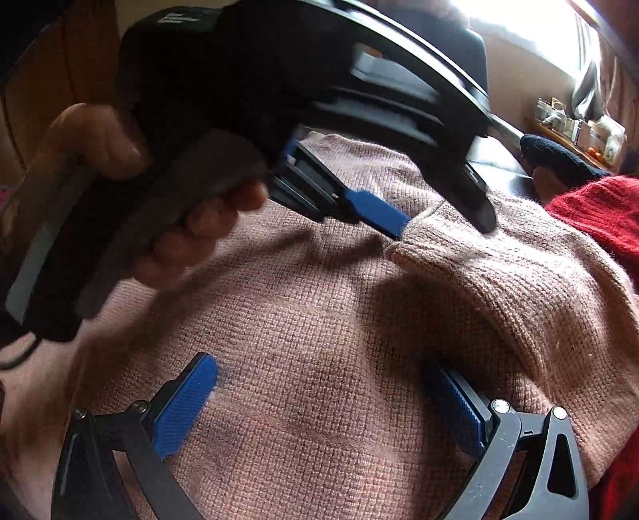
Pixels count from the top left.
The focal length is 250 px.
sensor-to-spot at pixel (x=240, y=326) distance	14.4 cm
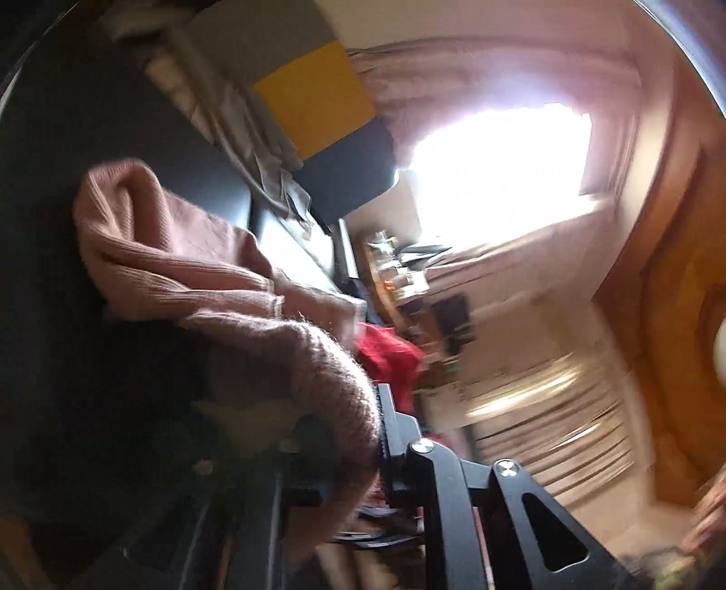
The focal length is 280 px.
sensor-to-spot at pixel (x=512, y=253) distance	191.2 cm
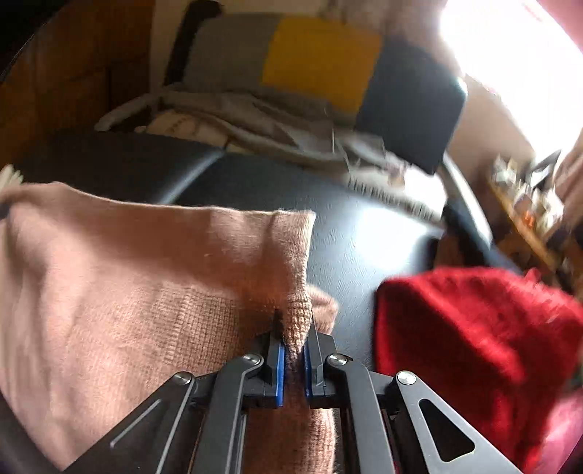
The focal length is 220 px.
sensor-to-spot at pixel (x=292, y=269) distance	12.0 cm
